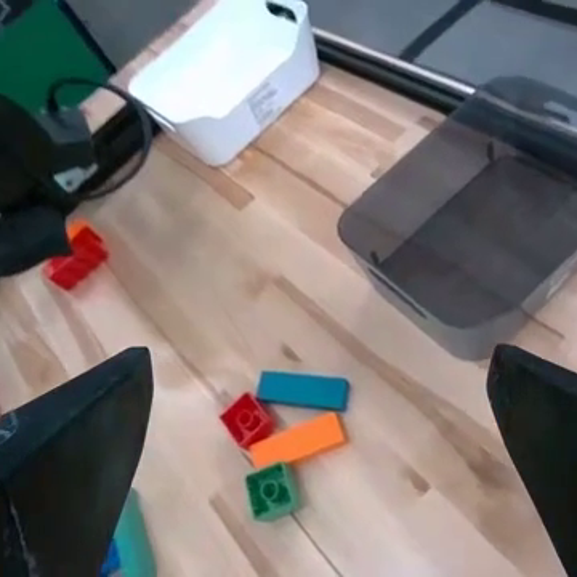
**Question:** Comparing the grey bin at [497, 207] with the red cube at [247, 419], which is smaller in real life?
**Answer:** the red cube

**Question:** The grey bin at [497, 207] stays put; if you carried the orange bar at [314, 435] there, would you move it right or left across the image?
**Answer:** right

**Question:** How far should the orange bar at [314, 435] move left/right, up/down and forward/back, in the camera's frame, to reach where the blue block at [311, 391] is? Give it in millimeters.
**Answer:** 1 mm to the left; 29 mm up; 18 mm forward

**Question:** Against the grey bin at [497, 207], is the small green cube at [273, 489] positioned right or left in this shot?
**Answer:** left

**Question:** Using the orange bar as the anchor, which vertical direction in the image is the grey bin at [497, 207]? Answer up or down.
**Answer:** up

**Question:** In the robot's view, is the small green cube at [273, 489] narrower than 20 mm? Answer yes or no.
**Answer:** no

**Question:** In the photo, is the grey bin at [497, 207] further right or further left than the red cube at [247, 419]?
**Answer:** right

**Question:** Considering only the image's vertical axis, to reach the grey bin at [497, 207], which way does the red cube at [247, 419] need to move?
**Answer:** up

